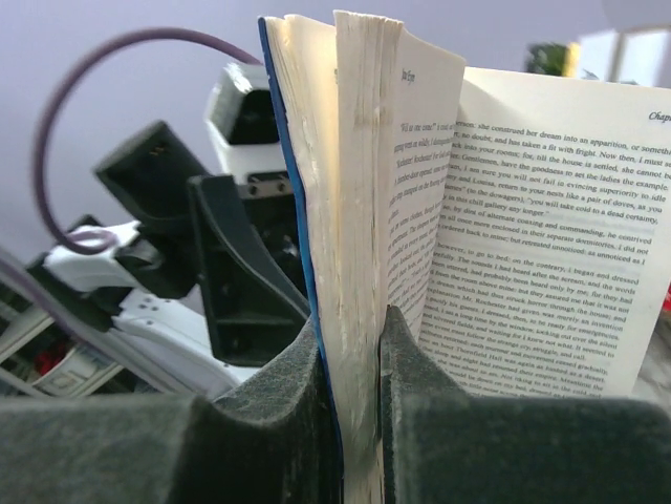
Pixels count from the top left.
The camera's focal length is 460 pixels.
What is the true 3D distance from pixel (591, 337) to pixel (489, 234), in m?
0.056
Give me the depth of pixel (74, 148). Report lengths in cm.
69.9
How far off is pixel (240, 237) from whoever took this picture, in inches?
9.5
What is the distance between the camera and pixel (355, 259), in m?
0.096
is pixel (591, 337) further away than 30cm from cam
nope
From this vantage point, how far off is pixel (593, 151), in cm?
14.4
